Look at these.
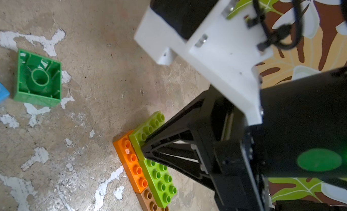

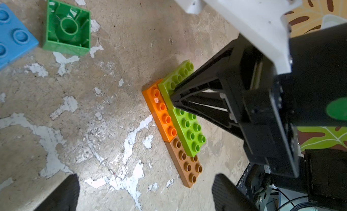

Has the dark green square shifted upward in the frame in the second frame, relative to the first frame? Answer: yes
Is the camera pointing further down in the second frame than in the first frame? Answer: yes
